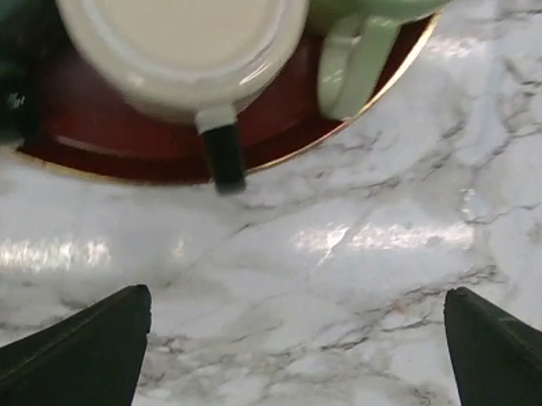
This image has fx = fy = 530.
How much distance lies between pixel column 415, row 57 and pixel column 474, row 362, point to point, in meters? Approx. 0.191 m
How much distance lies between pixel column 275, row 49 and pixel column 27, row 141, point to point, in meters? Approx. 0.130 m
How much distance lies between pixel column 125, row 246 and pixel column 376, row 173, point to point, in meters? Approx. 0.145 m
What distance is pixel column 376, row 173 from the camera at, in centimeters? Approx. 30.7 cm
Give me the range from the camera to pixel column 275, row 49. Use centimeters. Approx. 18.9 cm
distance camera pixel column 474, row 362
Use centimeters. Approx. 11.6 cm
